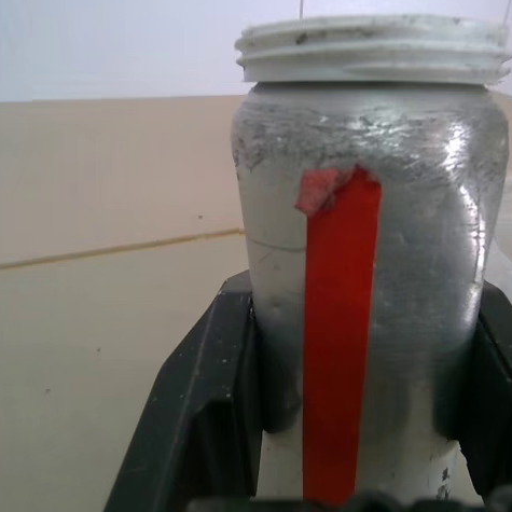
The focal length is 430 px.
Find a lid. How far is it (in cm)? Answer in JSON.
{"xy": [396, 47], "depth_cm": 5.6}
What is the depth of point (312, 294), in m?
0.06
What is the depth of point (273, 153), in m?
0.06
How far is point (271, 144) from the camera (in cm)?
6.0
